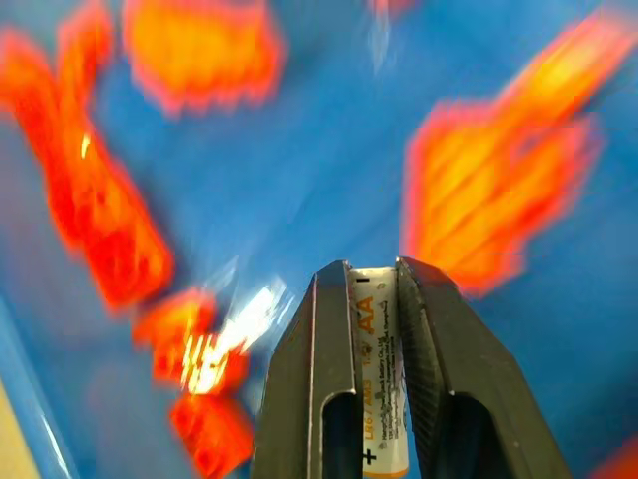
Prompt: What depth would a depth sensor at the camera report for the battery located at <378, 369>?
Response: 0.088 metres

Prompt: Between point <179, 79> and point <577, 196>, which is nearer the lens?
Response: point <577, 196>

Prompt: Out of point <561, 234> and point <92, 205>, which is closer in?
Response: point <561, 234>

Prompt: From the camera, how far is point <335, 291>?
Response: 0.077 metres

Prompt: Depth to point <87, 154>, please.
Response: 0.199 metres

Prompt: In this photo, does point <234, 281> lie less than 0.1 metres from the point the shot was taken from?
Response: no

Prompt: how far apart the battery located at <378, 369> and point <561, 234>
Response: 0.097 metres

